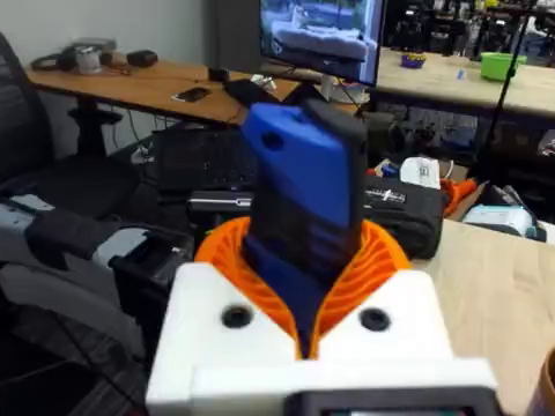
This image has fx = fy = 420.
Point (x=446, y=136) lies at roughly 2.92 meters from the camera.
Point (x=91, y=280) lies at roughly 0.42 meters from the camera.
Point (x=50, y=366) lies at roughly 1.45 meters from the camera.
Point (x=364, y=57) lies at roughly 1.36 meters from the camera.
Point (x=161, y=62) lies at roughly 2.04 meters from the camera.
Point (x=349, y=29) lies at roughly 1.36 meters from the camera.
